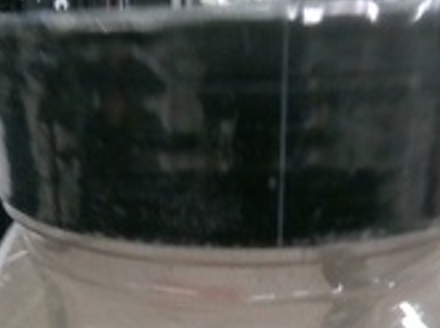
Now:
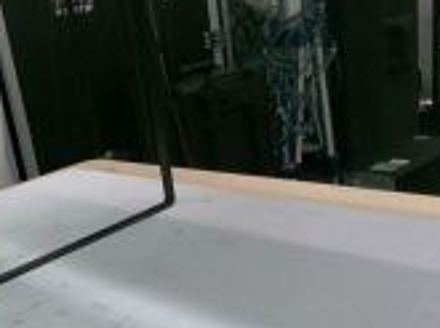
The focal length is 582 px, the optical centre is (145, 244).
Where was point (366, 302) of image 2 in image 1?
out of view
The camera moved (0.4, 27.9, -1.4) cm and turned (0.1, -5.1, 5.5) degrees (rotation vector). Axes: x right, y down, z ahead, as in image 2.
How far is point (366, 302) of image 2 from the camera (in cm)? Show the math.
Match in image 1: out of view, so can't triangulate
Depth by eye ~ 29.0 cm
